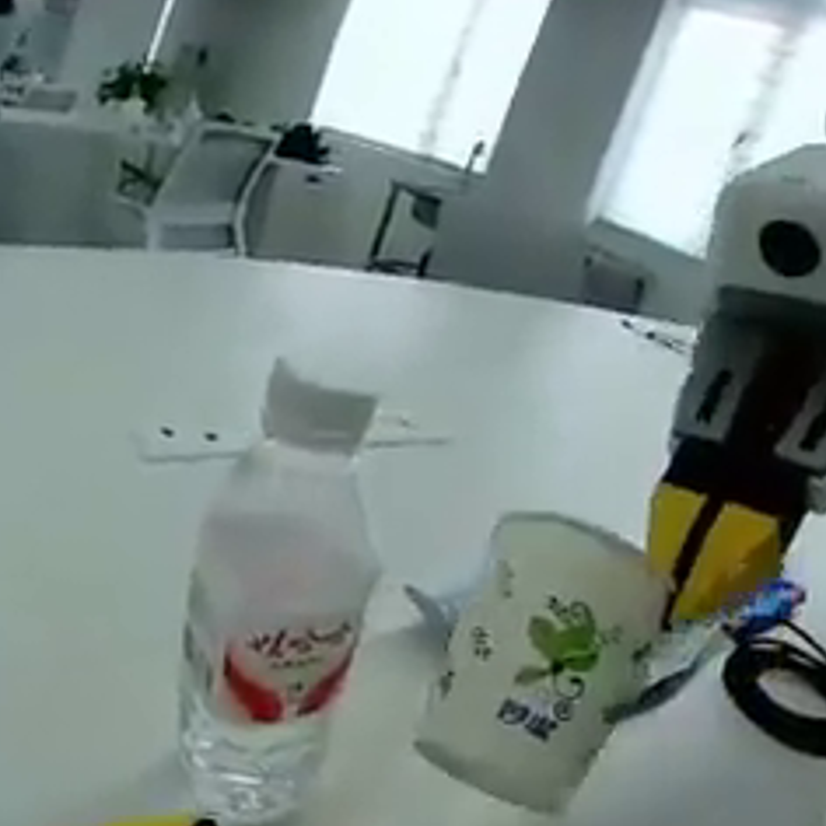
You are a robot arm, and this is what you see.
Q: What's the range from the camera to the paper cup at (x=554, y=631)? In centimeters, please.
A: Somewhere near 21.6 centimeters.
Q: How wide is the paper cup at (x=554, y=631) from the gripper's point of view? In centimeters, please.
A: It measures about 5.8 centimeters.
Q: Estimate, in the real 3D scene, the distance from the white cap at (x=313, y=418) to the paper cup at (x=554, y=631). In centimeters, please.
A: About 9.3 centimeters apart.
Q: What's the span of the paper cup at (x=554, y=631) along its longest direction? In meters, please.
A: My estimate is 0.088 meters.
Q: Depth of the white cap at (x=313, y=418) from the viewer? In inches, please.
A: It's about 7.8 inches away.
